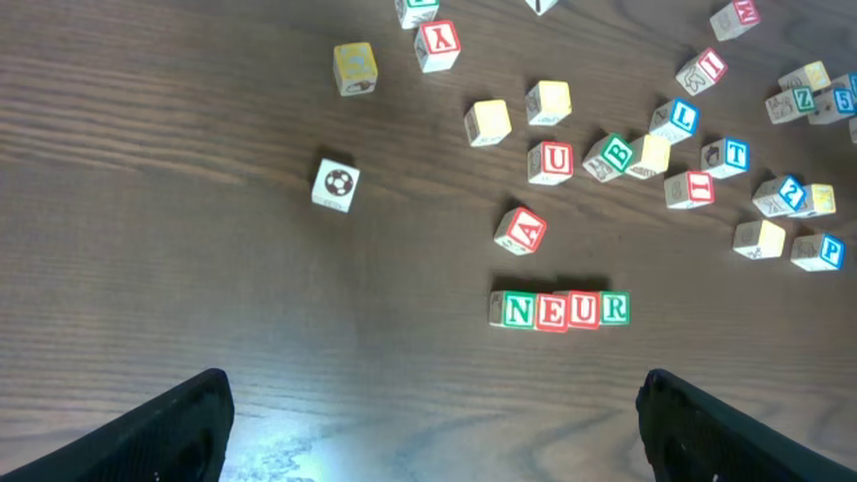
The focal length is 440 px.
Operator: If we want the gripper farther from the patterned cube at pixel (549, 98), do we nudge it right or left?
Robot: left
Operator: What horizontal direction, left or right, takes the patterned cube at pixel (549, 98) to the yellow-faced cube at pixel (355, 67) in this picture?
Robot: left
